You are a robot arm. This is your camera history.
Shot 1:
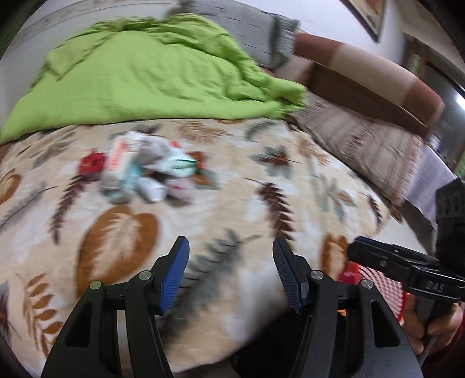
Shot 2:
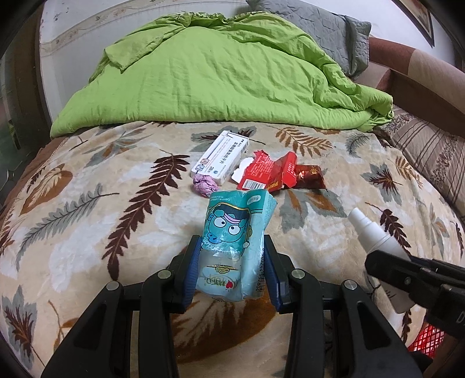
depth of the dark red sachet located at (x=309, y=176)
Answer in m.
0.244m

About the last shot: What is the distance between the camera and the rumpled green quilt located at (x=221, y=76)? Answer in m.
0.448m

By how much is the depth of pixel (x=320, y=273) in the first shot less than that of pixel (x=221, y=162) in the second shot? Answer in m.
0.194m

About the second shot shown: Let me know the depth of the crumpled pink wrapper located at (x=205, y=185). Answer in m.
0.231m

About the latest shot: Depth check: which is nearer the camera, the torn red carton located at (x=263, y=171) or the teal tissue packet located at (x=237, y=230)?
the teal tissue packet

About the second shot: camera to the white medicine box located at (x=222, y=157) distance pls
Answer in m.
0.276m

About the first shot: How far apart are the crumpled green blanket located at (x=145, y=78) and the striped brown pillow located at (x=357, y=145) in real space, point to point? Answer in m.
0.788m

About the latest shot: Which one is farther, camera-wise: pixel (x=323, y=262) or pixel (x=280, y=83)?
pixel (x=280, y=83)

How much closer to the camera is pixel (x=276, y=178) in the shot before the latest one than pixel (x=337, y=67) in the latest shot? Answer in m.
0.084m

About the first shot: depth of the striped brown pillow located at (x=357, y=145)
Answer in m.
0.525m

